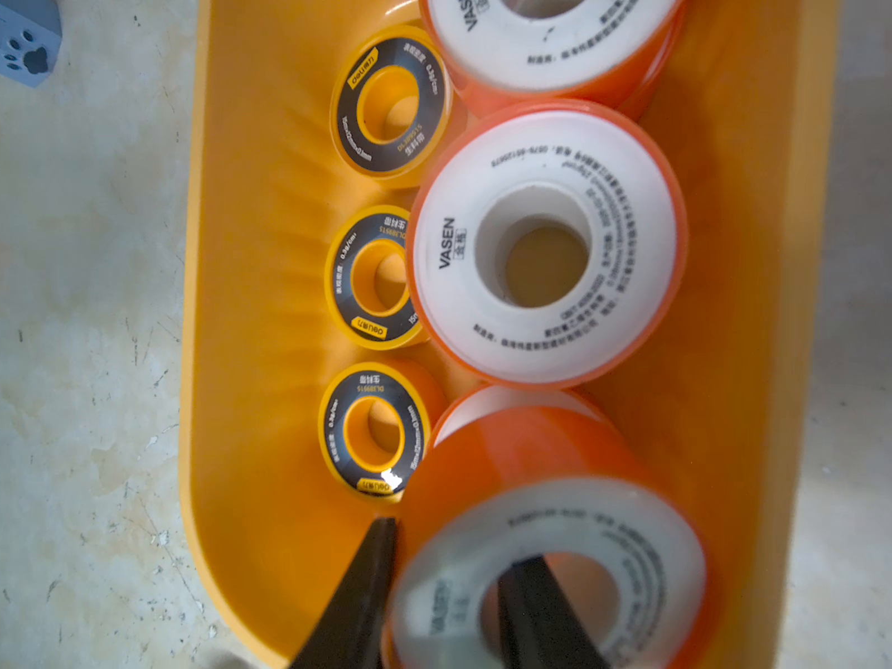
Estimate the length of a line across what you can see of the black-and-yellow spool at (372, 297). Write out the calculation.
True size ≈ 5.1 cm
Opposite edges: (360, 212), (380, 349)
Size in the image = √((380 − 360)² + (349 − 212)²) = 138 px
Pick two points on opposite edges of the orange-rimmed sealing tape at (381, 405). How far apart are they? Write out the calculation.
True size ≈ 5.1 cm
Opposite edges: (349, 486), (401, 360)
Size in the image = √((401 − 349)² + (486 − 360)²) = 136 px
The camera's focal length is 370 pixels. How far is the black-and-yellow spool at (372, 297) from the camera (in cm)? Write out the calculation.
Depth = focal length × true size / size in the image = 370 × 5.1 / 138 = 13.7 cm
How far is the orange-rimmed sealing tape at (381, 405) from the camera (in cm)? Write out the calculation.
Depth = focal length × true size / size in the image = 370 × 5.1 / 136 = 13.9 cm
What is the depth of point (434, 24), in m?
0.11
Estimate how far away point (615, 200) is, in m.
0.09
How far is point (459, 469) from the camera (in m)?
0.08
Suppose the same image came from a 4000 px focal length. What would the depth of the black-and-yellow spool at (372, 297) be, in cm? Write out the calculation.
Depth = focal length × true size / size in the image = 4000 × 5.1 / 138 = 147.8 cm
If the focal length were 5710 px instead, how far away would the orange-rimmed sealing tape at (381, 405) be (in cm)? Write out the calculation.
Depth = focal length × true size / size in the image = 5710 × 5.1 / 136 = 214.1 cm
